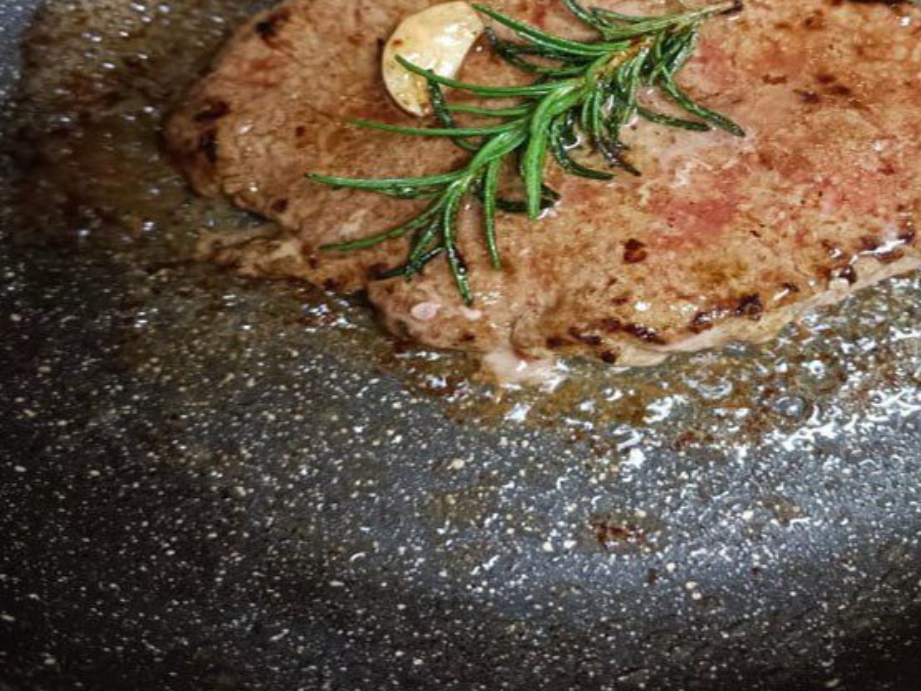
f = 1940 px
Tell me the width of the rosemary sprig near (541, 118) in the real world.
1.5 inches.
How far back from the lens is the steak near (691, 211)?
13.8 inches.
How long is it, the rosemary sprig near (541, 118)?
3.5 inches.
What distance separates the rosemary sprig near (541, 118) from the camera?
13.7 inches.
